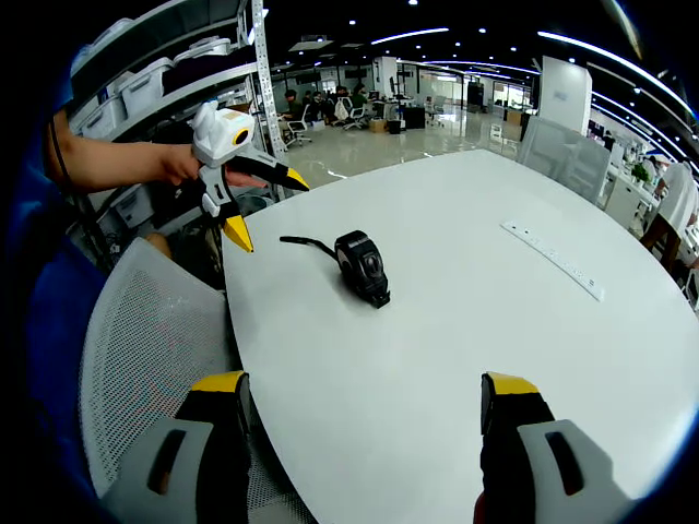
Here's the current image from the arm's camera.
Are the camera and the tape measure at pixel (363,265) separated by more than 10 centimetres? (Y/N)
Y

Which object has the greater depth, the spot at pixel (374,137) or the spot at pixel (399,185)?
The spot at pixel (374,137) is further.

Now determine: the spot at pixel (410,141) or the spot at pixel (319,362), which is farther from the camera?
That's the spot at pixel (410,141).

